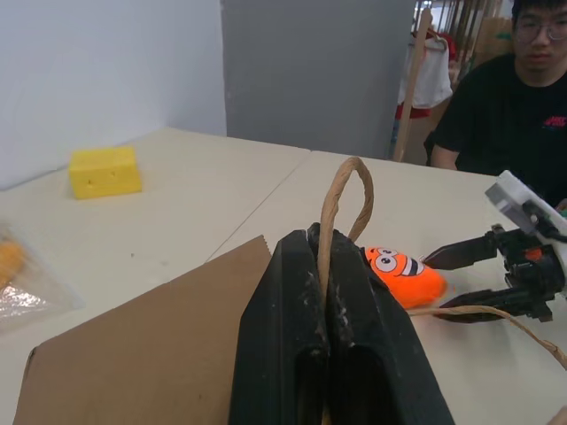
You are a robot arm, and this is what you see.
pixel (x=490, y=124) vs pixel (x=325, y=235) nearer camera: pixel (x=325, y=235)
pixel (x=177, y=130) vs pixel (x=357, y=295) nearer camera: pixel (x=357, y=295)
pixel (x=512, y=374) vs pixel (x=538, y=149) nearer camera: pixel (x=512, y=374)
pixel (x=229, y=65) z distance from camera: 1009 millimetres
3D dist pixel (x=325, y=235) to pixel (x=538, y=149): 1061 millimetres
